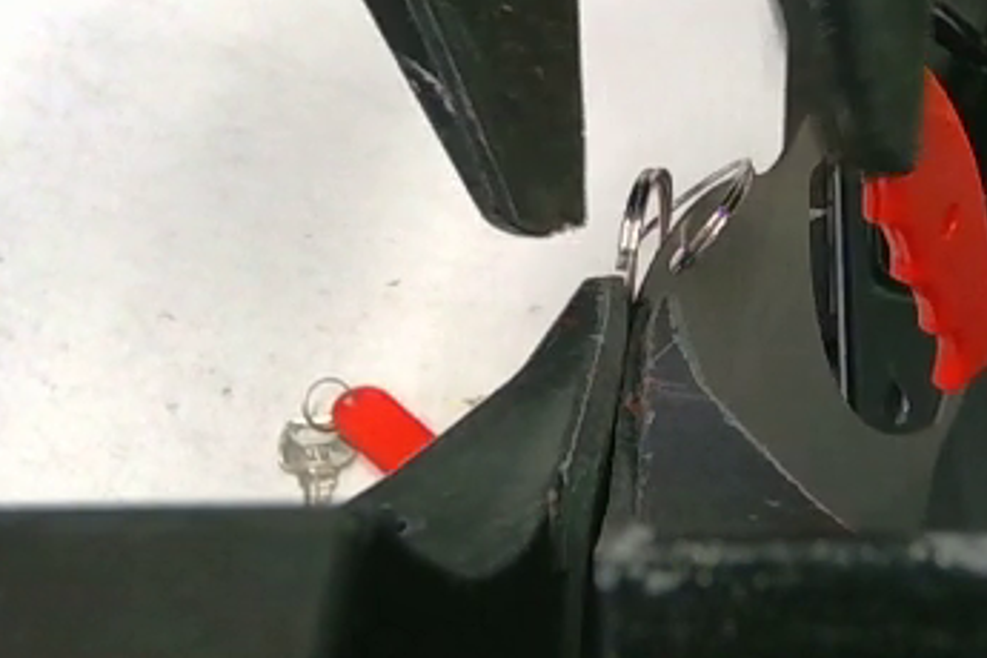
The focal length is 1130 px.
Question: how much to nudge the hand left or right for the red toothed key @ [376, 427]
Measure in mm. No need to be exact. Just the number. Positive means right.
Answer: -95

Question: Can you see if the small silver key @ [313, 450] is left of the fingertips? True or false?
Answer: True

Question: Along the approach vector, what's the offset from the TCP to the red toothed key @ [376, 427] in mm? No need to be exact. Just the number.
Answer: 95

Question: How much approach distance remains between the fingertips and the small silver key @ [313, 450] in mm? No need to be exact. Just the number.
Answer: 86

